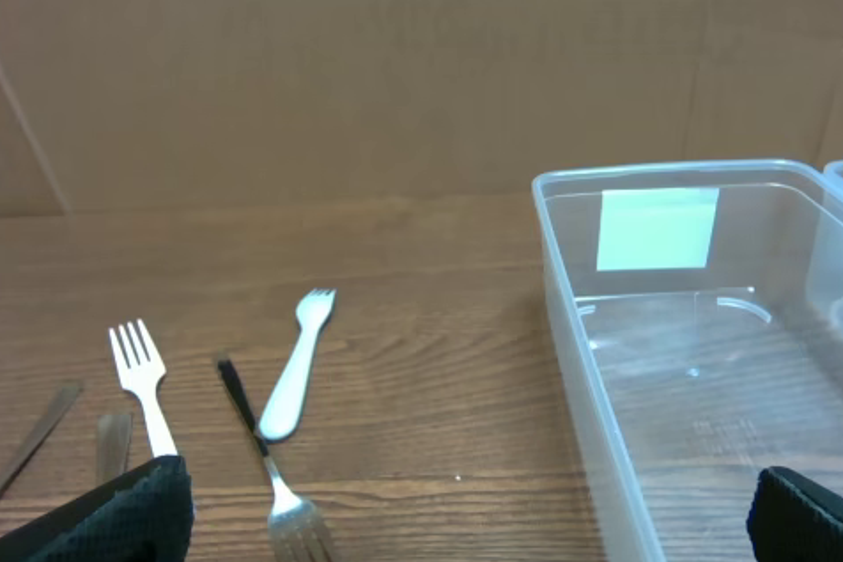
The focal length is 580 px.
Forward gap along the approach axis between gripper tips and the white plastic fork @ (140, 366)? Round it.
~25 centimeters.
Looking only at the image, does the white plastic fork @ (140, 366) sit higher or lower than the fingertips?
Higher.
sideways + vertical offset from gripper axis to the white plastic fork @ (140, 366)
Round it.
Left: 23 centimeters, down: 15 centimeters.
